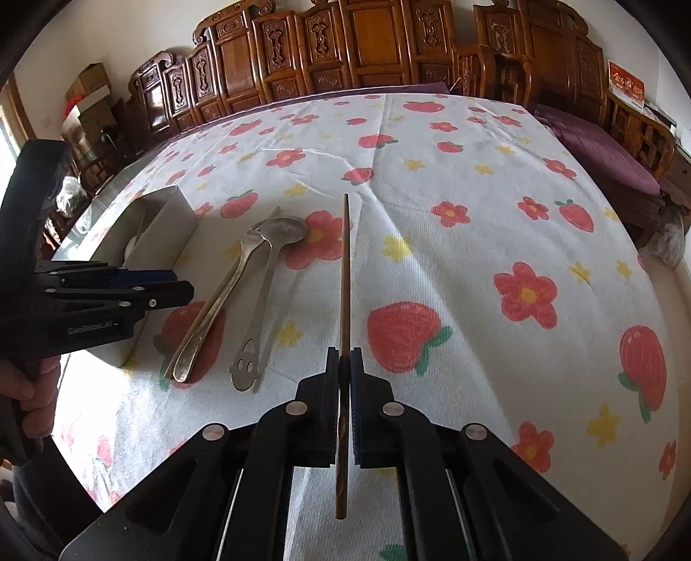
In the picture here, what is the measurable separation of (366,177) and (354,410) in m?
0.247

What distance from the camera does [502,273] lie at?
0.174 m

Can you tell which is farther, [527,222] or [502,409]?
[527,222]

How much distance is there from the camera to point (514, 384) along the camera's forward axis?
0.129 metres

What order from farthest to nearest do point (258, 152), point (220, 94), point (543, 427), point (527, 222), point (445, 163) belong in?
point (220, 94) > point (258, 152) > point (445, 163) > point (527, 222) > point (543, 427)

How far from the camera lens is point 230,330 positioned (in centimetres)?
18.6

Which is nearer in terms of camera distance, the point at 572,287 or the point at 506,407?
the point at 506,407

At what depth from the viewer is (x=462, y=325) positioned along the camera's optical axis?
158 mm

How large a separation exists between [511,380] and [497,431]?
0.107ft

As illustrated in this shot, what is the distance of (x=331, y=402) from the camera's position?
85 millimetres

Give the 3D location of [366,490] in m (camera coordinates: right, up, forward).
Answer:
(0.012, -0.106, 0.113)

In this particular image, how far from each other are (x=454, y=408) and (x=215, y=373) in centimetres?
15.8

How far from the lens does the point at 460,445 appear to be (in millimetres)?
63

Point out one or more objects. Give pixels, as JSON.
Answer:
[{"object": "brown chopstick", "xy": [345, 268]}]

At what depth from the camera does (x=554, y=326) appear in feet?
0.464

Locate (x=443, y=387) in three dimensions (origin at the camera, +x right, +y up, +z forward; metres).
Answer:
(0.057, -0.055, 0.139)

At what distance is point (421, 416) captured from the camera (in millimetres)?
74

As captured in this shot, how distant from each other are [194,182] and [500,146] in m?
0.473
